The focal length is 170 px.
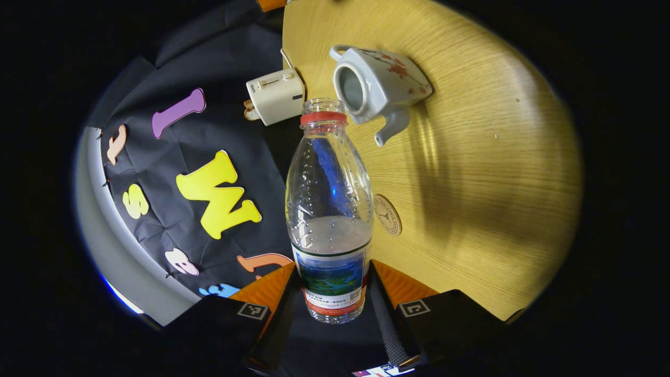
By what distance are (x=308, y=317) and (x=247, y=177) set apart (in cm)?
89.0

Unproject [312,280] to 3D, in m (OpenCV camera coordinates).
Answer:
(-0.015, 0.067, 0.094)

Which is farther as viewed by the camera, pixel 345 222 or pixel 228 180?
pixel 228 180

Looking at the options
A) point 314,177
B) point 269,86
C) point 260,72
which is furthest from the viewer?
point 260,72

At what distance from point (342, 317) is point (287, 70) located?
0.56m

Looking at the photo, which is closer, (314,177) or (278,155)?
(314,177)

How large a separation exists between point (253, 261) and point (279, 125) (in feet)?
2.19

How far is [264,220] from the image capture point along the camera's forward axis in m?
0.63

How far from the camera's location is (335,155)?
90mm

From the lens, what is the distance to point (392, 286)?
0.09 m

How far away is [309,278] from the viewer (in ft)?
0.31

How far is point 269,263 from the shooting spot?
0.67 metres

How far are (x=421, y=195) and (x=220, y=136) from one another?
669mm

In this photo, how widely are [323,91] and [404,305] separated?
0.42m

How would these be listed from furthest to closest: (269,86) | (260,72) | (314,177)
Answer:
(260,72), (269,86), (314,177)

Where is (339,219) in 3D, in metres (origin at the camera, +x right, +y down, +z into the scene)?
(0.002, 0.018, 0.088)

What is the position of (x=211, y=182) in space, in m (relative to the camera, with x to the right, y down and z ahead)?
(-0.484, -0.032, 0.540)

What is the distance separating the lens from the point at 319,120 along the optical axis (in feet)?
0.29

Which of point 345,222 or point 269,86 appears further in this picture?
point 269,86

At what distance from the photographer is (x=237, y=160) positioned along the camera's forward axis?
55.1 cm

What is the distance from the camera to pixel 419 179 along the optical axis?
17.9cm

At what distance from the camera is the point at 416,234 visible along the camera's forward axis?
0.732ft

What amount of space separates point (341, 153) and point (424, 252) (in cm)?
22.3
